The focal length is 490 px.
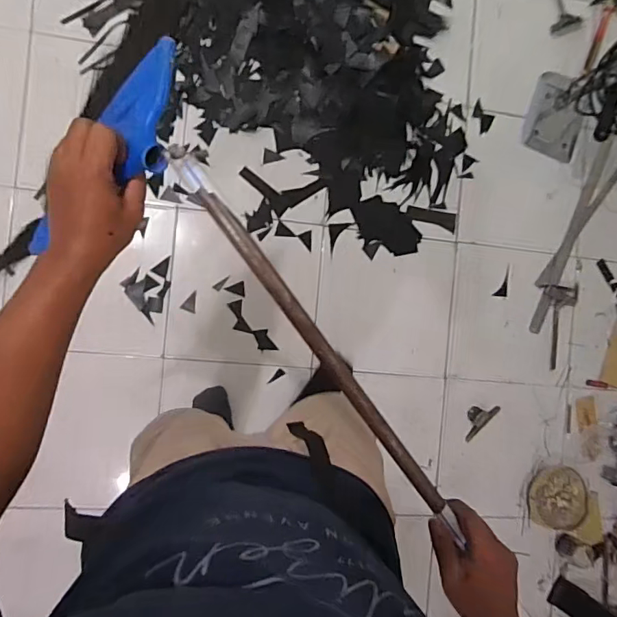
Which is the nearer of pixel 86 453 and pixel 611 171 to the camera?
pixel 86 453

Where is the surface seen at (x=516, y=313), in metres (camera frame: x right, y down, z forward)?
(0.619, 0.015, 1.476)

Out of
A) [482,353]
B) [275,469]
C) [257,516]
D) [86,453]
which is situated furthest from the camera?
[482,353]

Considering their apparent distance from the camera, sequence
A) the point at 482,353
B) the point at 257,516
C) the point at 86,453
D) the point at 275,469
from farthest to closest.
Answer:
the point at 482,353
the point at 86,453
the point at 275,469
the point at 257,516

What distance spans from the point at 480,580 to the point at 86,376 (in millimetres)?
1012

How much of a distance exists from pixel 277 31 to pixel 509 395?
1206 millimetres

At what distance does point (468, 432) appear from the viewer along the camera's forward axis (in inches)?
56.52

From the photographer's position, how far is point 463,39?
1413 mm

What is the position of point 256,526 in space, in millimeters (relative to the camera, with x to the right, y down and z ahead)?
(-37, 156, 351)

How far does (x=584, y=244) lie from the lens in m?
1.501

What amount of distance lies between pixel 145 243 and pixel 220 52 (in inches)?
21.25

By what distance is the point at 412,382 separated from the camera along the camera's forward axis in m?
1.416

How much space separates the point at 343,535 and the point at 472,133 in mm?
1329

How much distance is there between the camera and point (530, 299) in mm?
1478

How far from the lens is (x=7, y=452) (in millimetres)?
362

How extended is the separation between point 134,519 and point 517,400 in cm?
129.1

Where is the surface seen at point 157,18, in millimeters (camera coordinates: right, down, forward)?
(-391, -750, 1270)

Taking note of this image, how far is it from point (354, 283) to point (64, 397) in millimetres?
798

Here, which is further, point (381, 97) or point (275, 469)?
point (381, 97)

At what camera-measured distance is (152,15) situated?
4.186 feet

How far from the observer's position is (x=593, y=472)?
148.2cm

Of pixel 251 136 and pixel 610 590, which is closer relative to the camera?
pixel 251 136

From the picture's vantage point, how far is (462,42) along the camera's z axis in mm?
1414
